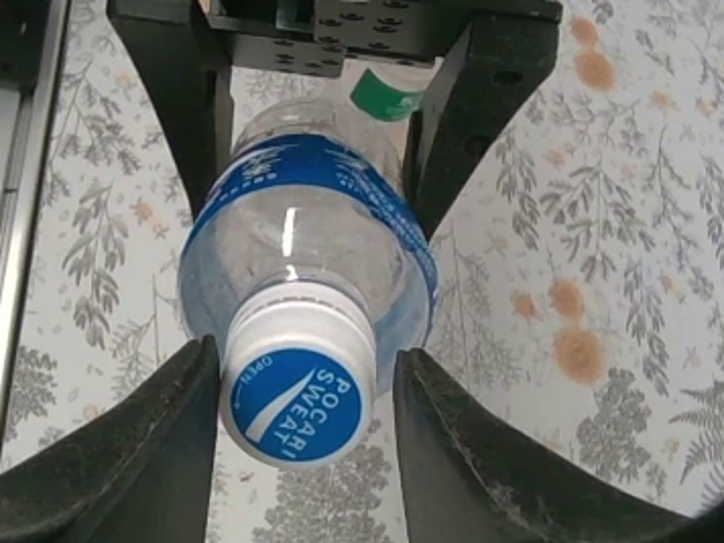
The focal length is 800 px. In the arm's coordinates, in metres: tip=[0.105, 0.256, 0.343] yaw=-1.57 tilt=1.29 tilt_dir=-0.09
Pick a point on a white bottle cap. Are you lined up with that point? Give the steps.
White bottle cap: pixel (299, 344)
Going straight down, the gripper lands at: (305, 364)
Offset right in the image ≈ -0.003 m
Offset up in the image ≈ 0.002 m
Image right, in the arm's axes = (cos(yaw), sin(yaw)) = (cos(-1.57), sin(-1.57)) = (0.001, -1.000)
Image up, in the arm's axes = (-sin(yaw), cos(yaw)) = (1.000, 0.001)
Move = offset right · image right + offset up · image up = -0.003 · (0.001, -1.000) + 0.002 · (1.000, 0.001) = (0.002, 0.003) m
Goal = tip + move = (0.105, 0.256) + (0.002, 0.003) = (0.107, 0.259) m
Length of the move = √(0.002² + 0.003²) = 0.004 m
Lined up (within 0.02 m)? 0.004 < 0.02, so yes
